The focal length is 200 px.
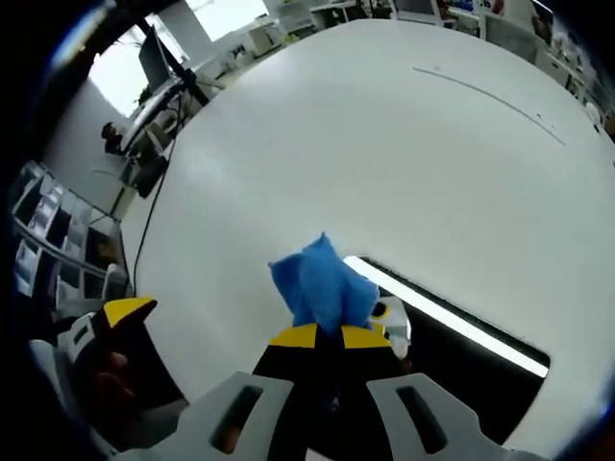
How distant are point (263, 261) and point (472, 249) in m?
0.175

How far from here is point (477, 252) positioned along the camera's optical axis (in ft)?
0.409

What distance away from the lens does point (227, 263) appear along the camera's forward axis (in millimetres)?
184

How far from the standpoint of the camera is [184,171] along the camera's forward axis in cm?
28.2

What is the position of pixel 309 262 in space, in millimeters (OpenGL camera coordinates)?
(-6, -17, -123)

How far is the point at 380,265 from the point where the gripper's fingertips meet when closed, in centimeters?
4.7

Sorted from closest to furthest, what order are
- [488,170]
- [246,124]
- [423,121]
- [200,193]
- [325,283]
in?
[325,283]
[488,170]
[423,121]
[200,193]
[246,124]

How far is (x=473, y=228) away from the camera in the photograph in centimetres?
13.2

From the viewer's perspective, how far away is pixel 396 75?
232mm

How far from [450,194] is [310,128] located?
0.173 metres

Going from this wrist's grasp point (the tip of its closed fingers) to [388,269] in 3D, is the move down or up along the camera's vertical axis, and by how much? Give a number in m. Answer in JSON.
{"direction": "up", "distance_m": 0.031}

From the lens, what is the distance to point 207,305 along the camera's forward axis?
0.173 metres

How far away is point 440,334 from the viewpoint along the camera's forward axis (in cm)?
10.8

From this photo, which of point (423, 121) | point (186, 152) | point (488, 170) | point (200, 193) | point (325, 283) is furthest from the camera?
point (186, 152)

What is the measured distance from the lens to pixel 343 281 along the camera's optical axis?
0.118m

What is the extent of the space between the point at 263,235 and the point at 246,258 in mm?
27

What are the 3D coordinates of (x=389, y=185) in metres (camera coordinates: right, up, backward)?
(0.061, 0.043, -0.166)

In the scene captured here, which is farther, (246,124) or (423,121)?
(246,124)

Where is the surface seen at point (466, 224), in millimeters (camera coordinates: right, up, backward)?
(120, 9, -134)

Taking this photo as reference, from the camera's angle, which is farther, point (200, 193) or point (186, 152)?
point (186, 152)

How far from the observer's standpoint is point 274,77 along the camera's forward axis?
0.334 metres

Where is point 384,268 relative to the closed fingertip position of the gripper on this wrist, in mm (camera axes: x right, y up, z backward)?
(34, 32, -9)

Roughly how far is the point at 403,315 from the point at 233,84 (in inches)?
23.80

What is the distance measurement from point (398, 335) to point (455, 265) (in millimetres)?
68

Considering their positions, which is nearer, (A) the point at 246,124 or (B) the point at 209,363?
(B) the point at 209,363

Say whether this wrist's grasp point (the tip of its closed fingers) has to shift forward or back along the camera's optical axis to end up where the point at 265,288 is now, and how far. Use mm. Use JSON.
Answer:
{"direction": "forward", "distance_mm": 36}

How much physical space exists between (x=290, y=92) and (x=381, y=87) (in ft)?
0.490
